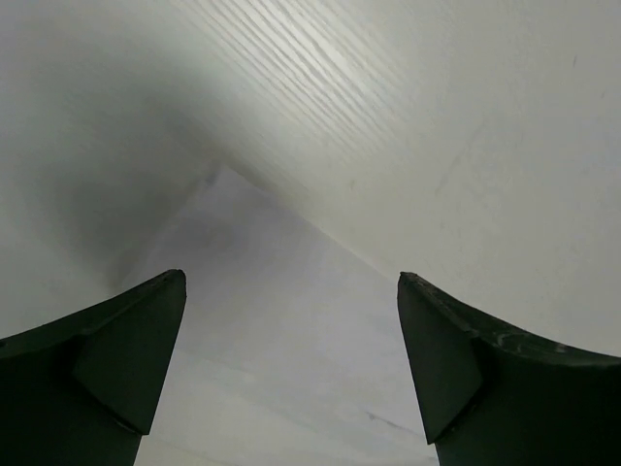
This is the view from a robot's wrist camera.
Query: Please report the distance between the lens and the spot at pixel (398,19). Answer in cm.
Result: About 21.2 cm.
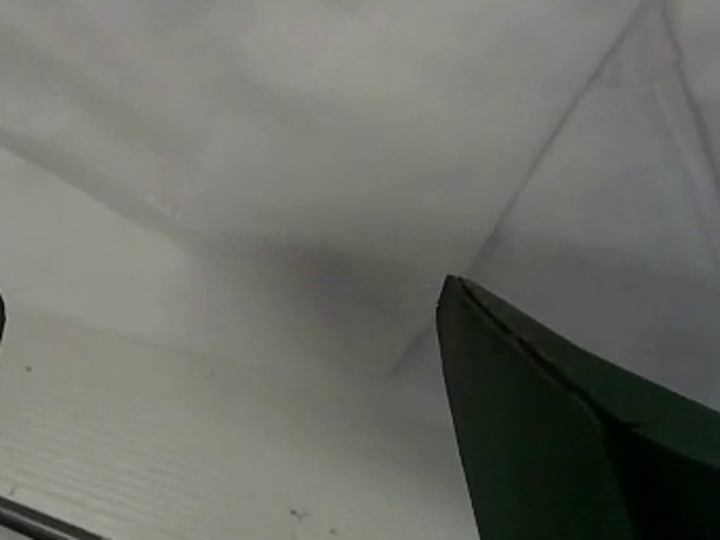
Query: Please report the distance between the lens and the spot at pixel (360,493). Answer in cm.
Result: About 25.5 cm.
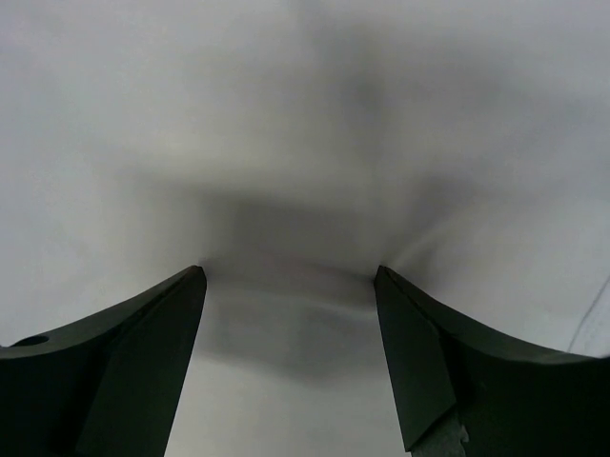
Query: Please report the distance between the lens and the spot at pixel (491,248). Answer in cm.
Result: About 14.1 cm.
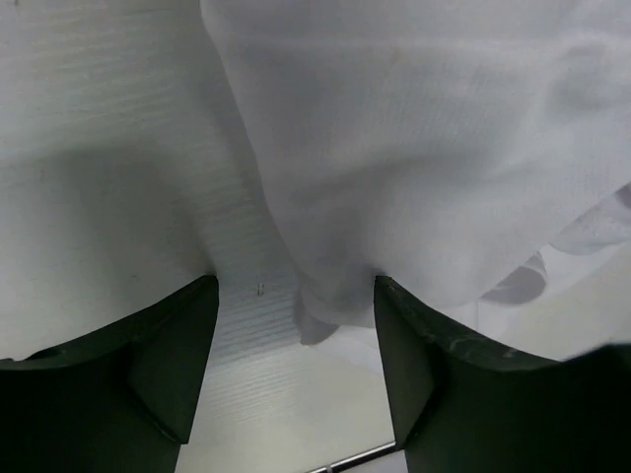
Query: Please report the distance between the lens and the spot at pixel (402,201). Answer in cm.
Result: About 12.7 cm.
